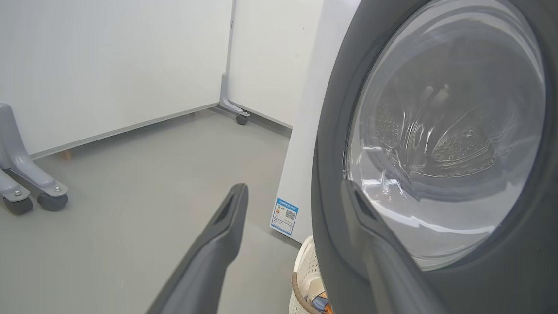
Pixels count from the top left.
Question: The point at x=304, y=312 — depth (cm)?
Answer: ~42.0 cm.

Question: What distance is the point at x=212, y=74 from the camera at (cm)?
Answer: ~119.3 cm.

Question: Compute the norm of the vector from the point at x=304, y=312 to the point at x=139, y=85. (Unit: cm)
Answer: ~90.4 cm.

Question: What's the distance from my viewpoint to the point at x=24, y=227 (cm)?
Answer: ~57.9 cm.

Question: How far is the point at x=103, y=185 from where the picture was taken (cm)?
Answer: ~75.0 cm.

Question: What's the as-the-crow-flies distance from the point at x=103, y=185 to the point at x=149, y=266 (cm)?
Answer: ~34.7 cm.

